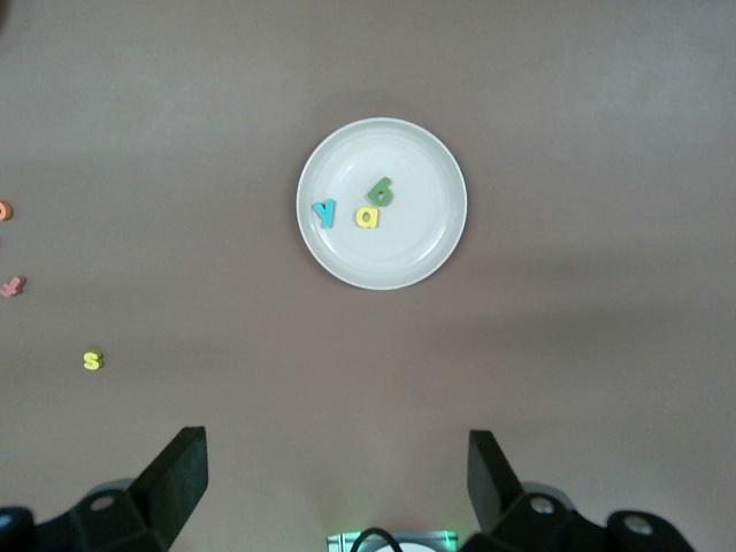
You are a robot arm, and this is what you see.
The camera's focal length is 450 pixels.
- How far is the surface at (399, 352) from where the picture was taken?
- 588 mm
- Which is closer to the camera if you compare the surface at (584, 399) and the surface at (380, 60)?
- The surface at (380, 60)
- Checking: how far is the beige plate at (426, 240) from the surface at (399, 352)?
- 153 mm
